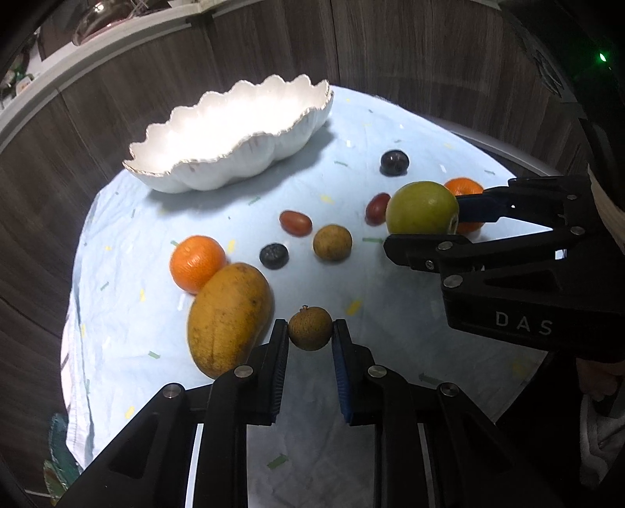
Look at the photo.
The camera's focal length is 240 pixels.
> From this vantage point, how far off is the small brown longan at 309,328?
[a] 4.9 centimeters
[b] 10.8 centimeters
[b] 10.8 centimeters
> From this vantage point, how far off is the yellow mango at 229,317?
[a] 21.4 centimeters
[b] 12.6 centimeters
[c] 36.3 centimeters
[b] 12.6 centimeters
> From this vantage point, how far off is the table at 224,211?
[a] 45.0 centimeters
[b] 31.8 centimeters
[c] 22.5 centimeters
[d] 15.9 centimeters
[c] 22.5 centimeters
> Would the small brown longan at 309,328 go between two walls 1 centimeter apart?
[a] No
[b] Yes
[a] No
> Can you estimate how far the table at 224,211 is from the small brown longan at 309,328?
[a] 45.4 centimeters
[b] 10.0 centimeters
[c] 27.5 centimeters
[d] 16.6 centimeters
[d] 16.6 centimeters
